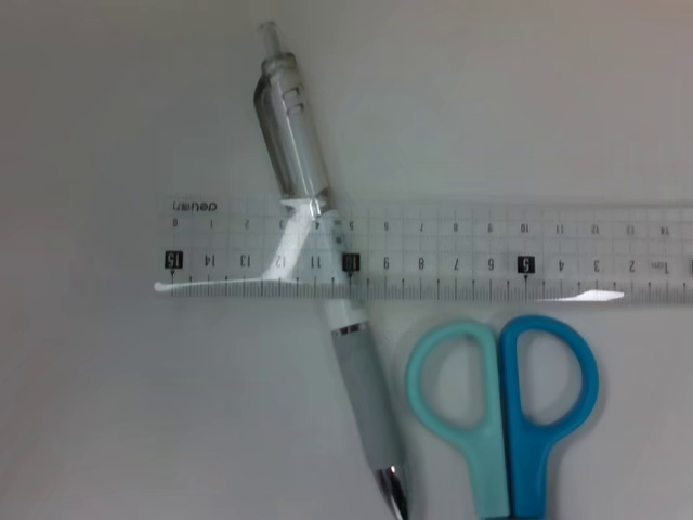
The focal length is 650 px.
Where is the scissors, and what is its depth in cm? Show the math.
Location: (501, 497)
Opposite edges: (417, 417), (587, 417)
Size in the image = 587 - 417 = 170 px
Physical size ≈ 4.7 cm
Depth = focal length · physical size / size in the image = 650 · 4.7 / 170 = 18.0 cm
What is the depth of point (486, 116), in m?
0.198
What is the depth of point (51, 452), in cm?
19.4
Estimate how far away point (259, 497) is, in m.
0.188
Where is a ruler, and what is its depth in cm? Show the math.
Location: (222, 246)
Opposite edges: (423, 299), (425, 204)
Size in the image = √((425 - 423)² + (299 - 204)²) = 95 px
Physical size ≈ 2.8 cm
Depth = focal length · physical size / size in the image = 650 · 2.8 / 95 = 19.2 cm
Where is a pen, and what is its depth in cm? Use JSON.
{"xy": [283, 108], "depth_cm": 19.5}
